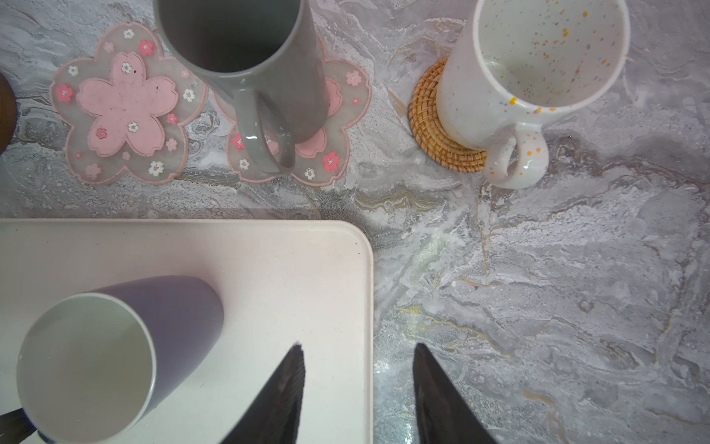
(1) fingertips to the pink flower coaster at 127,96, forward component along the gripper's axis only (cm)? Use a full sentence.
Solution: The pink flower coaster at 127,96 lies ahead of the gripper tips, along the gripper axis, by 21.1 centimetres.
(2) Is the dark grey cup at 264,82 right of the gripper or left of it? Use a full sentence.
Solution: Relative to my fingers, the dark grey cup at 264,82 is on my left.
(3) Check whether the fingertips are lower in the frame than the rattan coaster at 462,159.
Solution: Yes.
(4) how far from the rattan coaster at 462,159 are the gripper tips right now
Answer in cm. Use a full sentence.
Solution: The rattan coaster at 462,159 lies roughly 20.1 centimetres from the fingertips.
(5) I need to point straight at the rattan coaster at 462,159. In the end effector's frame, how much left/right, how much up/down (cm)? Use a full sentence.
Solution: Move the gripper 10.3 centimetres to the right and 2.6 centimetres up.
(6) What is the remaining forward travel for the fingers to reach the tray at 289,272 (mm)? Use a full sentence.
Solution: Moving straight along its axis, the tool tip reaches the level of the tray at 289,272 after 129 millimetres.
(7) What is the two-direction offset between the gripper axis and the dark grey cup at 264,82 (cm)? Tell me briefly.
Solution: Go 4.9 centimetres to the left and 8.7 centimetres up.
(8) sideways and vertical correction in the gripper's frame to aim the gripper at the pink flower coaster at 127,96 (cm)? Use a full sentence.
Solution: The gripper should go 22.4 centimetres to the left and 7.6 centimetres up.
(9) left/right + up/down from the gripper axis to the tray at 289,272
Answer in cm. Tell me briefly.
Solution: Go 6.1 centimetres to the left and 6.4 centimetres down.
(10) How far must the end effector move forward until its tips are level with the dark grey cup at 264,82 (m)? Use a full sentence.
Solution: In the gripper's forward direction, the gap from the tips to the dark grey cup at 264,82 measures 0.094 metres.
